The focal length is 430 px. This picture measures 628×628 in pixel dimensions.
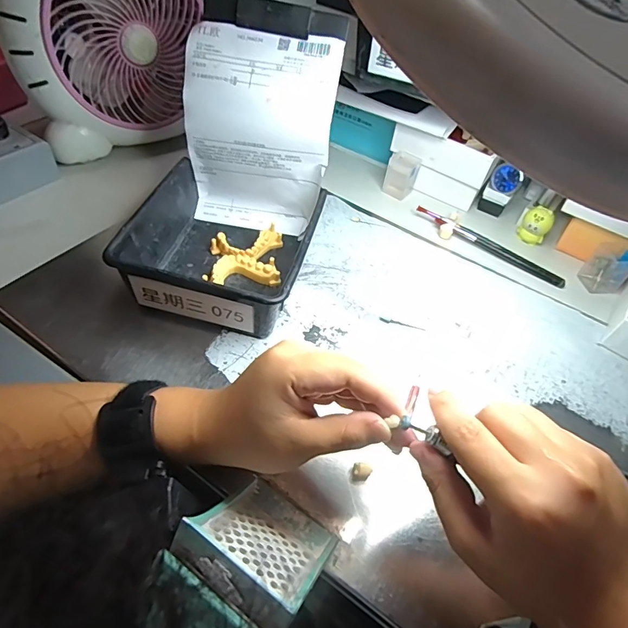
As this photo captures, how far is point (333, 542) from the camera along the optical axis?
28.3 centimetres

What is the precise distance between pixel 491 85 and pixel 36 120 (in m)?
0.683

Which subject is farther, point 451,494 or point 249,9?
point 249,9

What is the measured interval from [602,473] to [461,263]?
327mm

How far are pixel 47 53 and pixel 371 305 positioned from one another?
441 millimetres

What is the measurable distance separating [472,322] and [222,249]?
0.274 meters

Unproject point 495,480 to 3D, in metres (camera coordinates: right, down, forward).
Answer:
(0.089, 0.081, 0.210)

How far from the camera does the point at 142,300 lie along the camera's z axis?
1.308ft

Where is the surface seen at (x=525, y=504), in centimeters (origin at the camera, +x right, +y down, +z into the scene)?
(9.8, 8.8, 20.0)

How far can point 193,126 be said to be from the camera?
0.443 m

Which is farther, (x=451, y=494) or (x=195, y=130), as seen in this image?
(x=195, y=130)

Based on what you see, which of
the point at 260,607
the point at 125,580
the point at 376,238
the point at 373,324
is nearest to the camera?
the point at 260,607

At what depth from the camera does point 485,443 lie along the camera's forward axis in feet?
0.727

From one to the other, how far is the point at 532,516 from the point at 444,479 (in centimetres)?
5.3

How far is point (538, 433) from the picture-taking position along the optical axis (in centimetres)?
22.6

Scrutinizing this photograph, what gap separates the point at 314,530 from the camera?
0.971 feet

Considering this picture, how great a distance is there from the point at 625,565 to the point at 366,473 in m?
0.161

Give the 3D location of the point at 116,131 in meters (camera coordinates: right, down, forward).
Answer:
(-0.256, -0.236, 0.558)

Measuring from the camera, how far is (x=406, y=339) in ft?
1.392

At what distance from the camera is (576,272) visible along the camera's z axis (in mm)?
526

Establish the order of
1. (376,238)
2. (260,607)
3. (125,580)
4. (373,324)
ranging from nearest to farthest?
(260,607) → (125,580) → (373,324) → (376,238)

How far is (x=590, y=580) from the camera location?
201 millimetres

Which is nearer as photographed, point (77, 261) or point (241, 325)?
point (241, 325)
